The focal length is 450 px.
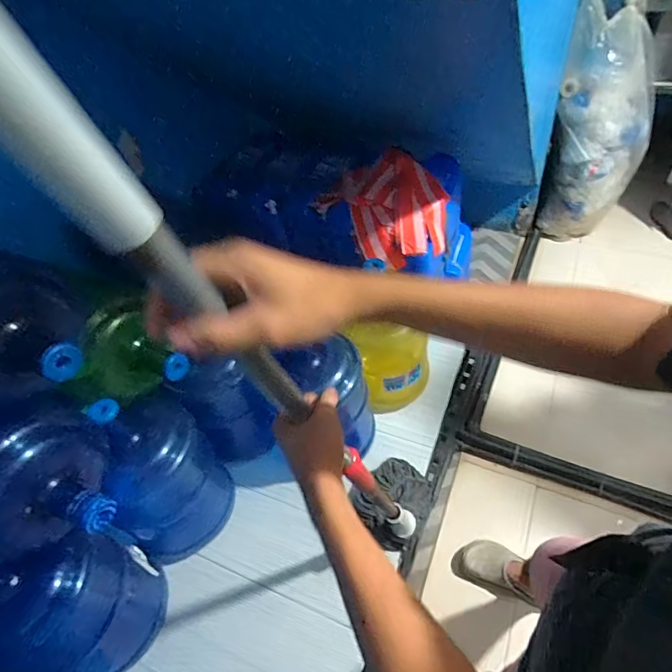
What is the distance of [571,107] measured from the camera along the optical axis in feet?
5.08

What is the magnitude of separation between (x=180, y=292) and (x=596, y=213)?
200.9 centimetres

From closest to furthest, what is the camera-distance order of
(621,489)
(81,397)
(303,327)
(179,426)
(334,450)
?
(303,327) < (334,450) < (81,397) < (179,426) < (621,489)

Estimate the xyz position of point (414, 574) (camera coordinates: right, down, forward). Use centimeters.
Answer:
(20.9, 62.2, 118.5)

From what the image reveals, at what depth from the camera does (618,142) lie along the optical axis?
1.58 m

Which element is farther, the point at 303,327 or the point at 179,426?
the point at 179,426

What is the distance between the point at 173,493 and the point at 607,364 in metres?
1.00

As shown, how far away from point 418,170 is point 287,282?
1.08m

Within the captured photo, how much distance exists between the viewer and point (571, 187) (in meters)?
1.71

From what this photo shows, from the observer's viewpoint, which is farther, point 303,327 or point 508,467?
point 508,467

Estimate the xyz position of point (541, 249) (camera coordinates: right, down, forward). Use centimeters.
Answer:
(93.3, -39.2, 192.2)

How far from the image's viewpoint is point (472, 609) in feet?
3.76

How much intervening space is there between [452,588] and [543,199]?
1.50 m

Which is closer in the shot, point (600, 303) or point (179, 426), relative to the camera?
point (600, 303)

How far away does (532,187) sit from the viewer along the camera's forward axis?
1.76 metres

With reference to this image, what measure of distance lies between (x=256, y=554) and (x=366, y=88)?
4.116 ft

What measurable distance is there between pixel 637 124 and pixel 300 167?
1.35 m

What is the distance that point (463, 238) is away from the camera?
5.229ft

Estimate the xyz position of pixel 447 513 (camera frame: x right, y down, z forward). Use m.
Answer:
(0.328, 0.515, 1.300)

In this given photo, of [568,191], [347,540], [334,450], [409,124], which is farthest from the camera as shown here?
[568,191]

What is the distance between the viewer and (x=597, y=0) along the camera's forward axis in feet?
4.36

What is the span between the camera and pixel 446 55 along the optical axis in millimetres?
993

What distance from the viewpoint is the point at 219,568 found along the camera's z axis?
113.8 centimetres
